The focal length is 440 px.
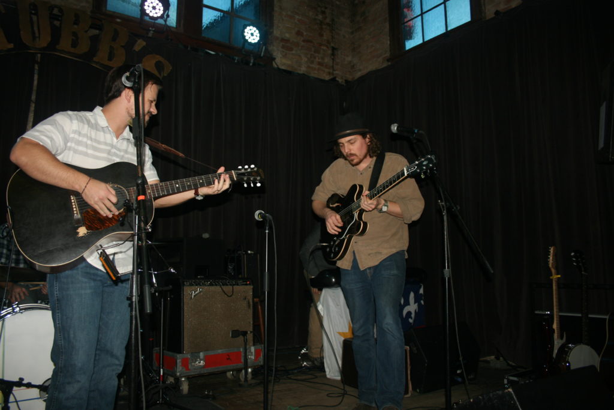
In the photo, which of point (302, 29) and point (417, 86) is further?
point (302, 29)

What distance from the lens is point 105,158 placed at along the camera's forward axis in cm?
226

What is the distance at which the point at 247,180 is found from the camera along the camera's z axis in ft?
9.11

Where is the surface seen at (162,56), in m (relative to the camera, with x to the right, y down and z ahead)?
(-1.76, -1.80, 5.37)

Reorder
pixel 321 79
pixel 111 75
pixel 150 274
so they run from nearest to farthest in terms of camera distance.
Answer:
1. pixel 150 274
2. pixel 111 75
3. pixel 321 79

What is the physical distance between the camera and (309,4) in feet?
23.0

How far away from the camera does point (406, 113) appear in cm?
584

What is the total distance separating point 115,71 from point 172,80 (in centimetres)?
328

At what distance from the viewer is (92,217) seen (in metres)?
2.11

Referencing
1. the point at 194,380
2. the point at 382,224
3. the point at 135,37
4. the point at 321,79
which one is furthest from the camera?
the point at 321,79

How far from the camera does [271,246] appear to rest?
5793 mm

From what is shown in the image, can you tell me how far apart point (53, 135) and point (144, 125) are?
45cm

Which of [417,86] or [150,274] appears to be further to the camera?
[417,86]

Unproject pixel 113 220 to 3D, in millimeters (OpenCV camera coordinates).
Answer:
(-939, 73, 2141)

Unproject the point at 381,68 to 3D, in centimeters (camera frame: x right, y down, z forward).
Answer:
(111, -203, 654)

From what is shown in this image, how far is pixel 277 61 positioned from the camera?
6.60 m

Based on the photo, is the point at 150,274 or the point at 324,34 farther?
the point at 324,34

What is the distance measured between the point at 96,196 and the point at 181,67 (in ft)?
12.9

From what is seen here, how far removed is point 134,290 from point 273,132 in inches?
180

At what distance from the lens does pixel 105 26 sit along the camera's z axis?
4.92m

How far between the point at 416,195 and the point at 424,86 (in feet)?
10.2

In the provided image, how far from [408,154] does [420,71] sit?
3.57ft

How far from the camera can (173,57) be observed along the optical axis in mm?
5453
